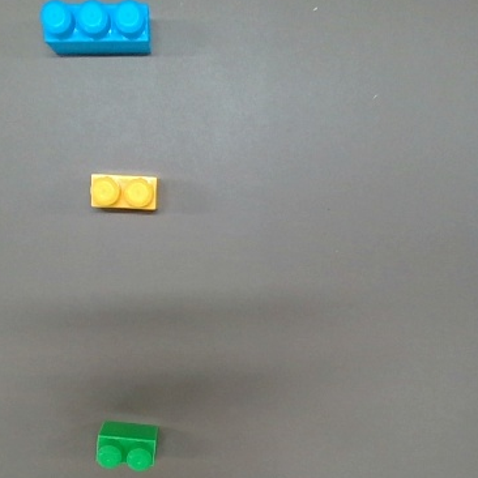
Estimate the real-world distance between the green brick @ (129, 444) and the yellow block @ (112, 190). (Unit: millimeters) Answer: Close to 264 millimeters.
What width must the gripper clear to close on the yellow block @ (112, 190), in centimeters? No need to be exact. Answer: The yellow block @ (112, 190): about 3 centimeters.
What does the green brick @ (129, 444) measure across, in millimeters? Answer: Around 43 millimeters, I'd say.
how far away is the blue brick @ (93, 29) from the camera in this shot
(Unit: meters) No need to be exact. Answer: Estimated at 0.44 meters.
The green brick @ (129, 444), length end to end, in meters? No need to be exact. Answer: 0.06 meters or so.
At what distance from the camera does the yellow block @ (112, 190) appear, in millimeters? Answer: It's roughly 477 millimeters from the lens.
